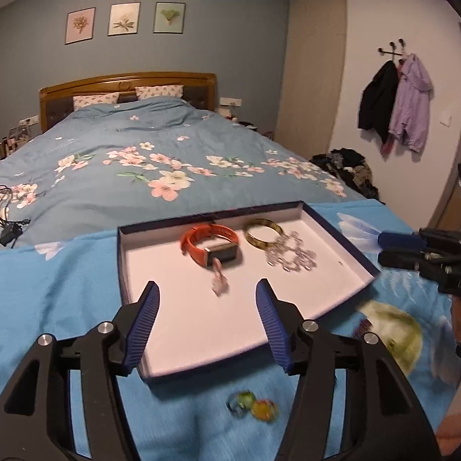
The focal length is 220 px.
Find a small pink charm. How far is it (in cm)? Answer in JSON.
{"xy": [219, 282], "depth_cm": 22.5}
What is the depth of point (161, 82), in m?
1.706
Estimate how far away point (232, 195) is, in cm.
54.3
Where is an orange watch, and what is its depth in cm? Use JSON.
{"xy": [225, 251], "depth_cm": 25.3}
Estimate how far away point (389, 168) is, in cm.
116.8
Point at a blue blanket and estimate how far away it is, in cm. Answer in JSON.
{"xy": [60, 288], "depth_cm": 19.8}
